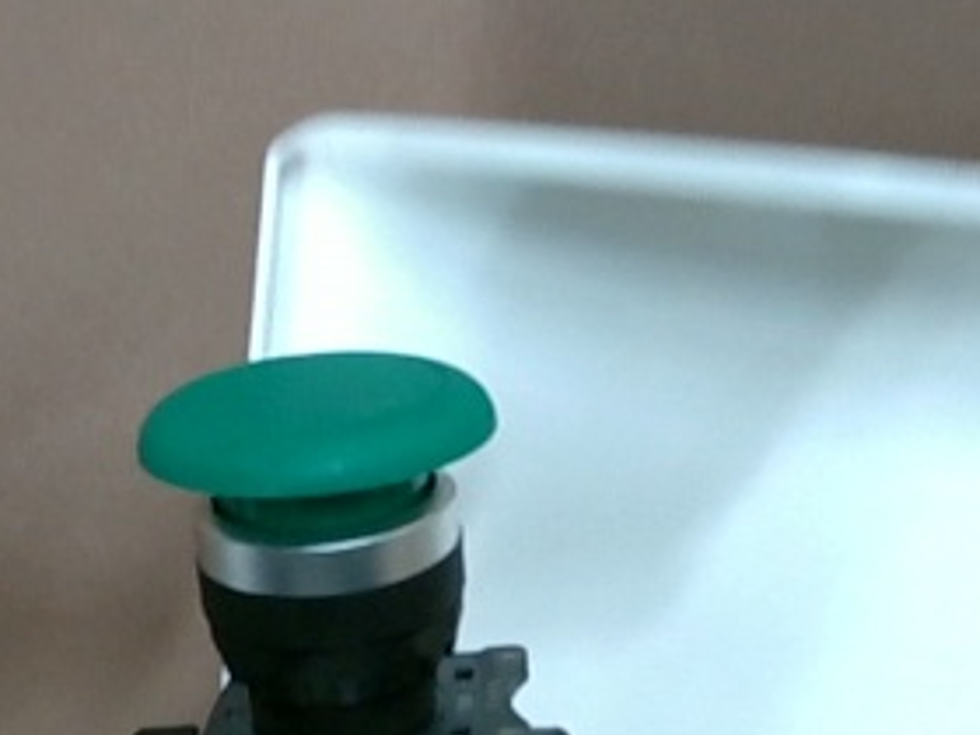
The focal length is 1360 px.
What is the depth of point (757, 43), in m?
0.286
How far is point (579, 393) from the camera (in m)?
0.273
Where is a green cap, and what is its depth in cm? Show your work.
Position in the image: (320, 432)
Endpoints: (142, 462), (490, 431)
Size in the image = sqrt((490 - 142)^2 + (462 - 431)^2) = 349 px
True size ≈ 3.7 cm
Depth = focal length * true size / size in the image = 1360 * 3.7 / 349 = 14.4 cm
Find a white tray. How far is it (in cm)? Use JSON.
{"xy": [957, 512], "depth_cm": 26.6}
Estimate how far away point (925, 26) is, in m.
0.285
